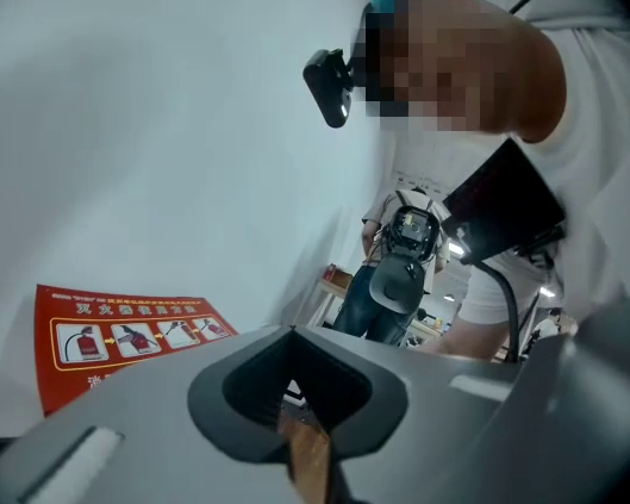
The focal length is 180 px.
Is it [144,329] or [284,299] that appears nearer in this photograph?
[144,329]

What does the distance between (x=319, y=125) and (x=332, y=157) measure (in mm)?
208

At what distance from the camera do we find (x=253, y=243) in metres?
0.540

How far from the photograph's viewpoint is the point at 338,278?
1511mm

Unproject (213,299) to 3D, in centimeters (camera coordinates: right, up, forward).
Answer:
(-29.0, -14.0, 46.5)

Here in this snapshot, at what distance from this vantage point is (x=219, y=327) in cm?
33.1

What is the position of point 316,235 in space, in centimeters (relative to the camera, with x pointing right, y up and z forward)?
(0.7, 9.4, 100.1)

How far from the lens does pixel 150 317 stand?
21.8 cm

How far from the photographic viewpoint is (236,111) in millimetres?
301

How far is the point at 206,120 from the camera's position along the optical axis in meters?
0.257

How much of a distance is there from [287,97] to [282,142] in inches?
5.20

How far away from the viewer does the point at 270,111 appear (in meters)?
0.377

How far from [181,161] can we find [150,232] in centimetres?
14.2

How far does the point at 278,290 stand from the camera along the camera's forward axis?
85.4 centimetres

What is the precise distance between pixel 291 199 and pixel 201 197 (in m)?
0.355

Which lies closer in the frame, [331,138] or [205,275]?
[205,275]

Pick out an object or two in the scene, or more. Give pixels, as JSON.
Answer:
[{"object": "box", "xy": [123, 338]}]

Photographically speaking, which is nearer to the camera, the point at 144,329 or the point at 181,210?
the point at 144,329
